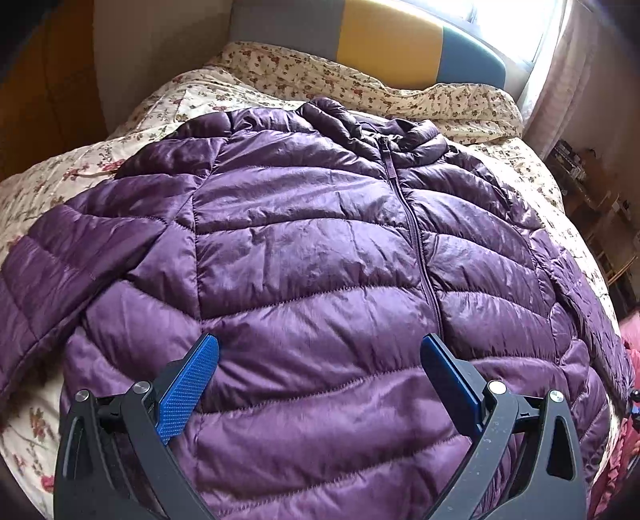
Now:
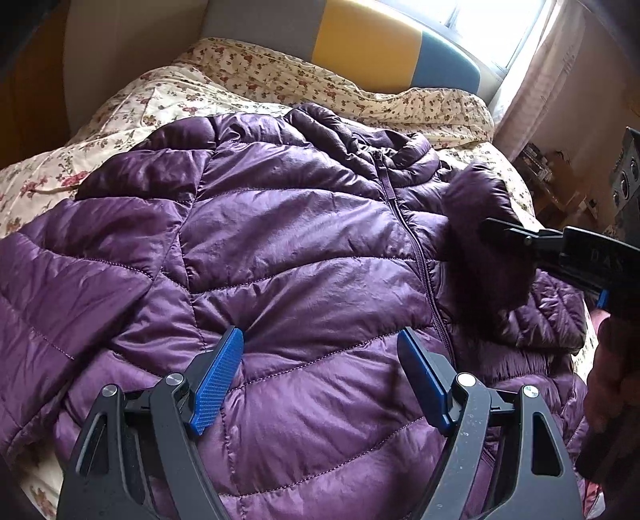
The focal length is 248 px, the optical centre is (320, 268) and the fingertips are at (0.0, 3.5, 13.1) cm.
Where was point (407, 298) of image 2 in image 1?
[392, 257]
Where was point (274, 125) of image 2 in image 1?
[283, 116]
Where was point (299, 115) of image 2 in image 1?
[309, 107]
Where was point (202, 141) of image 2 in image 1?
[220, 131]
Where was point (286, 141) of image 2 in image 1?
[293, 129]
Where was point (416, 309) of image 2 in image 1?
[401, 268]
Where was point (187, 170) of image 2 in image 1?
[205, 152]
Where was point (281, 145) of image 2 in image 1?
[287, 132]
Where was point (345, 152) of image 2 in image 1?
[347, 137]
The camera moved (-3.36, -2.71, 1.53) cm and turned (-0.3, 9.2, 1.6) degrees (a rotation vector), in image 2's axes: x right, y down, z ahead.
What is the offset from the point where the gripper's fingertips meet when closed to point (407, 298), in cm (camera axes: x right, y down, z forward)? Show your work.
In image 1: (392, 257)
Lens distortion: small
Without the rotation = (392, 257) rotated by (0.3, -9.2, -1.6) degrees = (350, 255)
Shift in x = 350 - 407 = -57 px
Pixels from centre = 350 - 320 = 30 px
Depth = (focal length · move right - pixels from centre · move ahead) / shift = (248 · (-3.36) - 30 · 1.53) / (-57) = (-833.28 - 45.9) / (-57) = -879.18 / (-57) = 15.4 cm
Right of the camera ≈ 5.7 cm
Down from the camera ≈ 2.0 cm
From the fingertips = (right, down, depth) - fingertips = (5.7, 2.0, 15.4) - (0.0, 3.5, 13.1) = (5.7, -1.5, 2.3) cm
Between the fingers? no
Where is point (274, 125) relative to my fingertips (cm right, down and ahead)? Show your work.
In image 1: (283, 116)
Lens distortion: large, but it mostly cancels out here
Without the rotation = (283, 116) rotated by (0.3, -9.2, -1.6) degrees = (236, 110)
Shift in x = 236 - 274 = -38 px
Pixels from centre = 236 - 320 = -84 px
Depth = (focal length · move right - pixels from centre · move ahead) / shift = (248 · (-3.36) - (-84) · 1.53) / (-38) = (-833.28 - (-128.52)) / (-38) = -704.76 / (-38) = 18.5 cm
Right of the camera ≈ -3.9 cm
Down from the camera ≈ -12.4 cm
From the fingertips = (right, down, depth) - fingertips = (-3.9, -12.4, 18.5) - (0.0, 3.5, 13.1) = (-3.9, -15.9, 5.4) cm
Between the fingers? no
